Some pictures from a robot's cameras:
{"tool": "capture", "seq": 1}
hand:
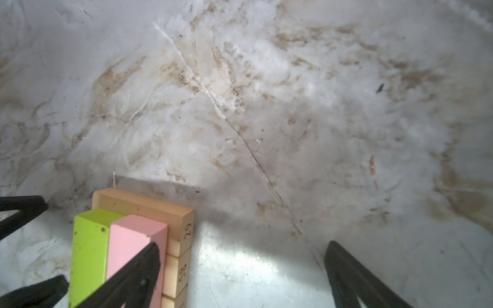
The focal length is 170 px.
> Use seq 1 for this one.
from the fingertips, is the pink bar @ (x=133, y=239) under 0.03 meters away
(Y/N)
N
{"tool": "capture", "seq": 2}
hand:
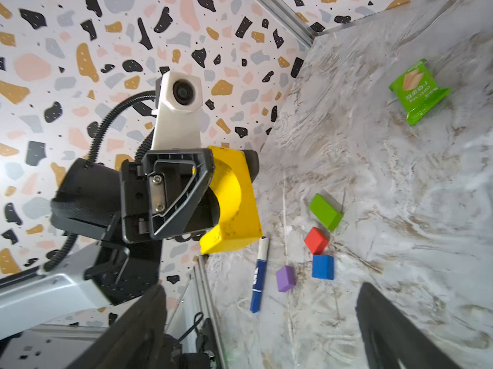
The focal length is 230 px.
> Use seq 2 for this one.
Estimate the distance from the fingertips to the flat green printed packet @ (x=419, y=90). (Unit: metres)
About 0.331 meters
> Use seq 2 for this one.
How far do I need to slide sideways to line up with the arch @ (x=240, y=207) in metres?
0.011 meters left
